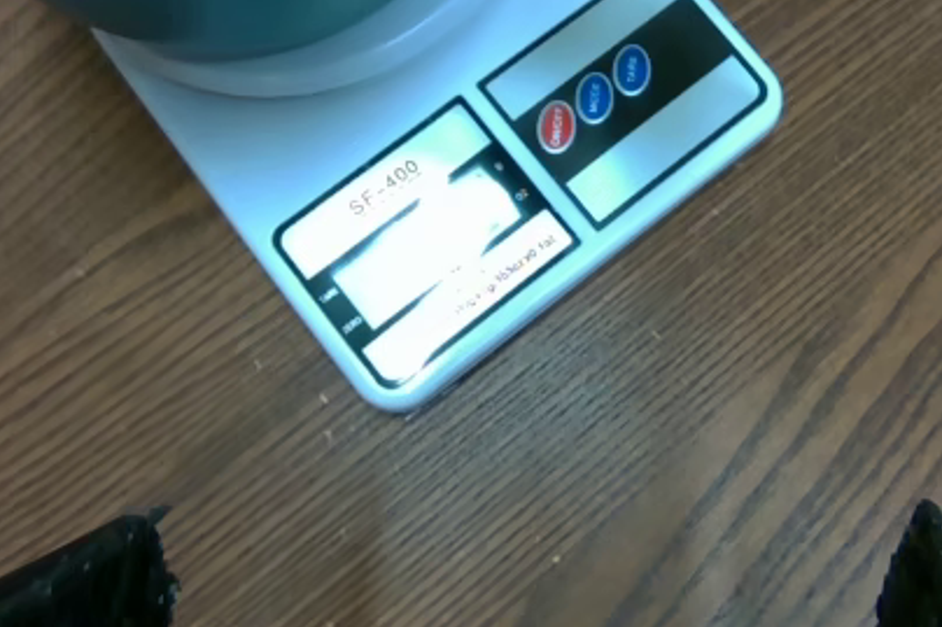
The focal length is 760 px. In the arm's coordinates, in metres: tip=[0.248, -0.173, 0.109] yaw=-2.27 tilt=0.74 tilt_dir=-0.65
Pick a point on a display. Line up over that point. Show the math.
Display: at (425, 255)
Going straight down, the gripper lands at: (550, 535)
Error right in the image ≈ -0.035 m
Error up in the image ≈ 0.074 m
Image right, in the arm's axes = (cos(yaw), sin(yaw)) = (cos(-2.27), sin(-2.27)) = (-0.644, -0.765)
Image up, in the arm's axes = (-sin(yaw), cos(yaw)) = (0.765, -0.644)
Move = error right × image right + error up × image up = -0.035 × (-0.644, -0.765) + 0.074 × (0.765, -0.644) = (0.079, -0.021) m
Goal = tip + move = (0.248, -0.173) + (0.079, -0.021) = (0.327, -0.194) m
Length of the move = √(0.079² + (-0.021)²) = 0.082 m
Lined up already (within 0.02 m)? 0.082 ≥ 0.02, so no
